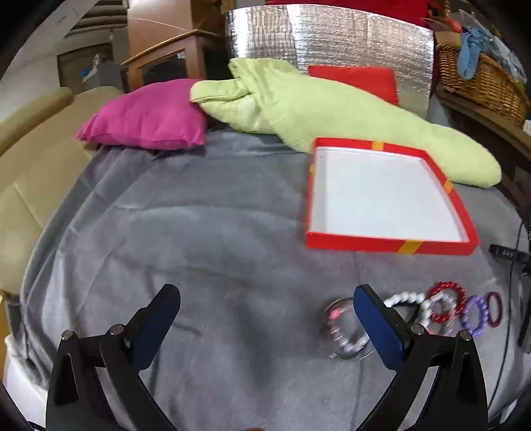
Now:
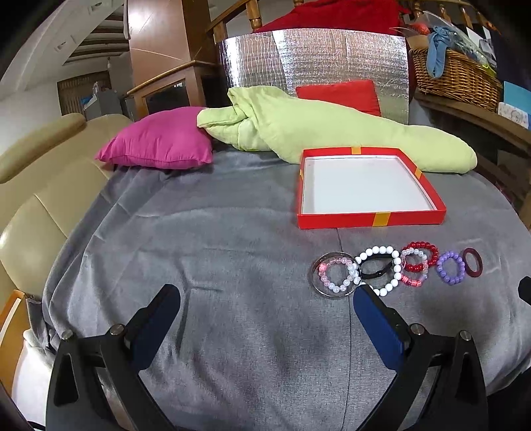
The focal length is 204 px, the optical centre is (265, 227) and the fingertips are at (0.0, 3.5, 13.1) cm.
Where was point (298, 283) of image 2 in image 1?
[301, 333]
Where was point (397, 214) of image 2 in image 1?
[428, 244]
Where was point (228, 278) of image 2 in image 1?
[211, 316]
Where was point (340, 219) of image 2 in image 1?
[361, 242]
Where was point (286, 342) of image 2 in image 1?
[280, 409]
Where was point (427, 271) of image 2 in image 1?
[453, 323]
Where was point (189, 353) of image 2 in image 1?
[165, 403]
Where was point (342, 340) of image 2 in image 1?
[345, 409]
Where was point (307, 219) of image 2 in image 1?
[320, 239]
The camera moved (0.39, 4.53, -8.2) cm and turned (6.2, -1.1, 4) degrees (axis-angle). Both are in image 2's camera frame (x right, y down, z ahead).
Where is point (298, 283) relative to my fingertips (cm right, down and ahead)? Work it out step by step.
Same point in image 1: (301, 333)
Lens distortion: too large to triangulate
Depth ≈ 23.7 cm
Right of the camera ≈ 3.9 cm
Down from the camera ≈ 6.7 cm
From the fingertips = (right, down, depth) - fingertips = (3.9, 6.7, 23.7) - (0.0, 3.5, 13.1) = (3.9, 3.2, 10.6) cm
If I closed now, would that point be between the fingertips? no
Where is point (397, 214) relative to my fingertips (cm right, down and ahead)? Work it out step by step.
Same point in image 1: (428, 244)
Lens distortion: too large to triangulate
Depth ≈ 26.8 cm
Right of the camera ≈ 20.4 cm
Down from the camera ≈ -2.0 cm
From the fingertips = (right, down, depth) - fingertips = (20.4, -2.0, 26.8) - (0.0, 3.5, 13.1) = (20.4, -5.5, 13.7) cm
If I closed now, would that point be between the fingertips? no
